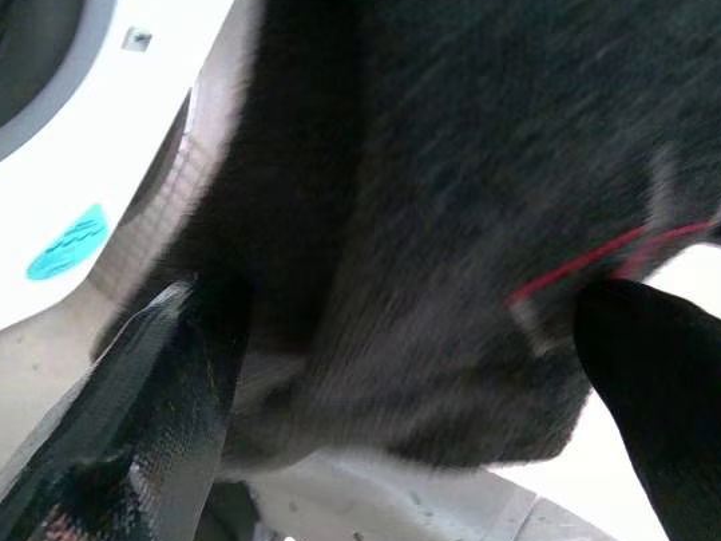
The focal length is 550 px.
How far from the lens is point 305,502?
0.28m

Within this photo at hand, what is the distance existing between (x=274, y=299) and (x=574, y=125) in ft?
0.17

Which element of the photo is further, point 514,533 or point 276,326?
point 514,533

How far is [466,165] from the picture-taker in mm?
71

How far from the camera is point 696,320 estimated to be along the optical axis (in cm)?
7.5

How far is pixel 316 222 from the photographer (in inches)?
3.30

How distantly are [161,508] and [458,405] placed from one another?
6.4cm

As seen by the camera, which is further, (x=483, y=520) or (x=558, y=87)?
(x=483, y=520)

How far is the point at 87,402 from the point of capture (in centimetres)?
6.3

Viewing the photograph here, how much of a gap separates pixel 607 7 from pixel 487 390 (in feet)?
0.24

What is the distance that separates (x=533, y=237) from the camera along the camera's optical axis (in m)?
0.08

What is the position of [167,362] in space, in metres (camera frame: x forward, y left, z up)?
(0.070, 0.024, -0.012)

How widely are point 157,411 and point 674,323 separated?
70mm

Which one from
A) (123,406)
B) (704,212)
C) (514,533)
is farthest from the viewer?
(514,533)

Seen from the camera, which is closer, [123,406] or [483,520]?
[123,406]

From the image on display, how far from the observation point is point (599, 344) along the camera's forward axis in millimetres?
87

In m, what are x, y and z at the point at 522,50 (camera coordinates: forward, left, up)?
(0.066, -0.020, 0.027)

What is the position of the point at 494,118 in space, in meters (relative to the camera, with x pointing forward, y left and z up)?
(0.068, -0.017, 0.019)

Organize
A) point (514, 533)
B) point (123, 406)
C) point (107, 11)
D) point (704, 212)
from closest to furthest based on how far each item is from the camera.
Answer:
1. point (123, 406)
2. point (704, 212)
3. point (514, 533)
4. point (107, 11)

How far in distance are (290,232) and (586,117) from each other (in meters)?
0.05

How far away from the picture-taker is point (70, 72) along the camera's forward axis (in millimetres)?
383

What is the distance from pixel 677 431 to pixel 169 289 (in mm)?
76

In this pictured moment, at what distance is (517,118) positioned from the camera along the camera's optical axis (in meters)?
0.07
